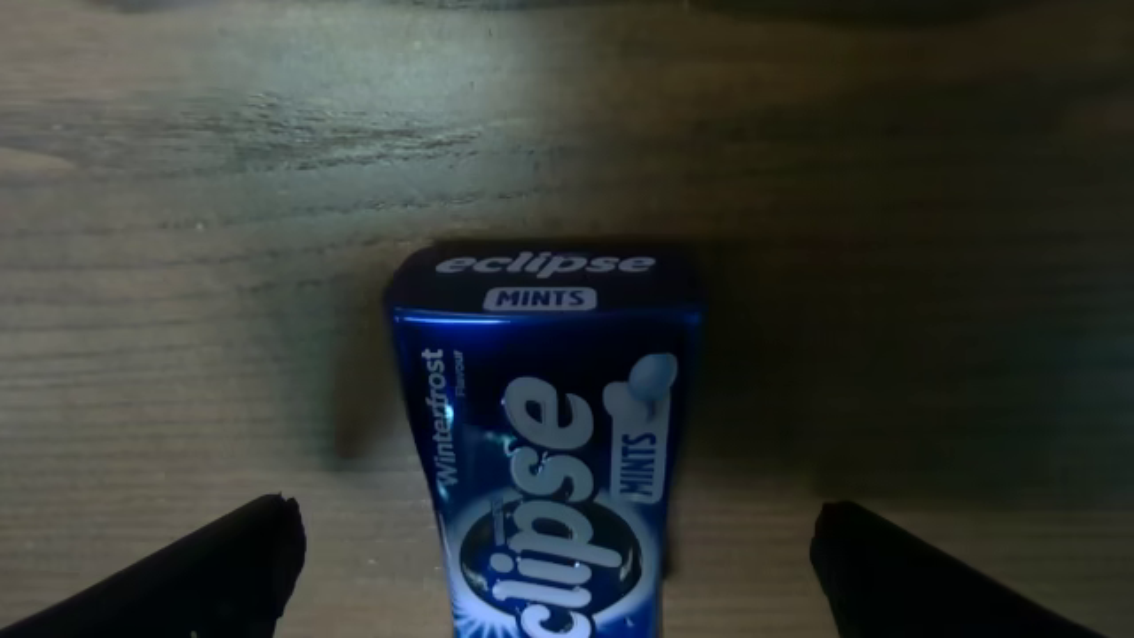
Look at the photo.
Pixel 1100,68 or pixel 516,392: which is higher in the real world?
Pixel 516,392 is higher.
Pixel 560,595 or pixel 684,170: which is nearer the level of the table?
Pixel 684,170 is lower.
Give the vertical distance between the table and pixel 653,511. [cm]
It's 2.3 cm up.
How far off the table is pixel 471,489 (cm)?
Its height is 2.3 cm.
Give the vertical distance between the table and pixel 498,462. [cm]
Its height is 2.3 cm.
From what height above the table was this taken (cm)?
The camera is at 8.2 cm.
